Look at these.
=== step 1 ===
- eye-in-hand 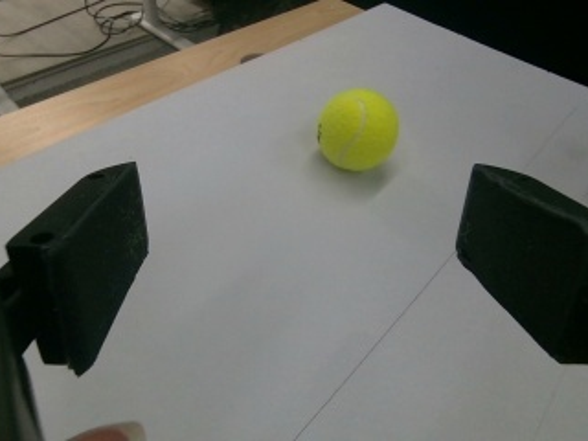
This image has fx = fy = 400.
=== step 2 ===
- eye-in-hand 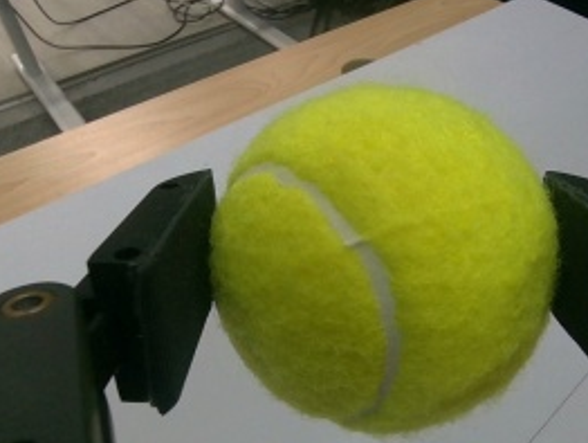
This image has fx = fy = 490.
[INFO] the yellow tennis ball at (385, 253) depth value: 0.079 metres
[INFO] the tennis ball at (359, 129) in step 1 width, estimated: 0.061 metres
